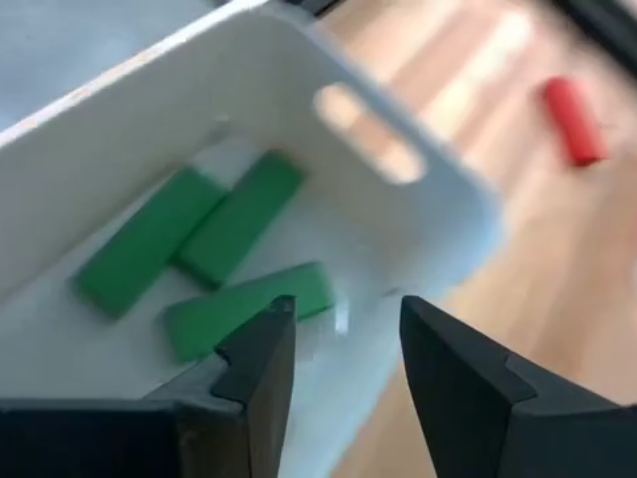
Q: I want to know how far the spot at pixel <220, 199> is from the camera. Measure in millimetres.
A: 204 millimetres
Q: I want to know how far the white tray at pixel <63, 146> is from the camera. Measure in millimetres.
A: 139 millimetres
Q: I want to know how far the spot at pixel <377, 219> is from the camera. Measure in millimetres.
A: 219 millimetres
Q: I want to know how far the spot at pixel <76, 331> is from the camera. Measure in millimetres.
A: 174 millimetres
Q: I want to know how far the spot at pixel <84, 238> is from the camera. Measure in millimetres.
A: 188 millimetres
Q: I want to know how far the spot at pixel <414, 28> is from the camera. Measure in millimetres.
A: 330 millimetres
